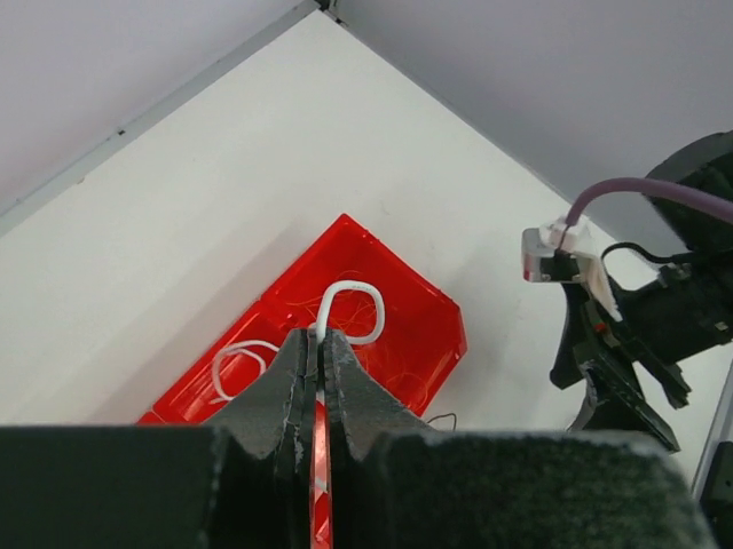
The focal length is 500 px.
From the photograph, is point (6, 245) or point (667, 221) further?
point (6, 245)

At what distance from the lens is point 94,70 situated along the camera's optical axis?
0.45 meters

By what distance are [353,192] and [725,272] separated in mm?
364

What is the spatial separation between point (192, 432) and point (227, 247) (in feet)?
1.62

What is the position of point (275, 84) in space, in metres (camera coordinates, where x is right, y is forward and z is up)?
(-0.115, 0.614, 0.237)

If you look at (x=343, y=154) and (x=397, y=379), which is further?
(x=343, y=154)

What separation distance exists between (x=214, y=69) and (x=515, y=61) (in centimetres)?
37.1

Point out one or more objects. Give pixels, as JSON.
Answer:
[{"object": "white cable", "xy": [351, 300]}]

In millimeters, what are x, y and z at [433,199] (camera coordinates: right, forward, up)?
(79, 611, 90)

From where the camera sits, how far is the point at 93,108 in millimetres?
476

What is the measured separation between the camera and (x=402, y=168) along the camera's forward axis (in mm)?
616

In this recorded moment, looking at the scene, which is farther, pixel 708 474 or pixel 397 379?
pixel 708 474

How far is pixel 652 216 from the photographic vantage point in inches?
26.07

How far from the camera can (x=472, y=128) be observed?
2.319 ft

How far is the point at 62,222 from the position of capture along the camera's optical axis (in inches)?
18.35

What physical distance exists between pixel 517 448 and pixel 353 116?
63.1 centimetres

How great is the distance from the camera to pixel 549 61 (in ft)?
2.00

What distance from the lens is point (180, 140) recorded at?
0.54m
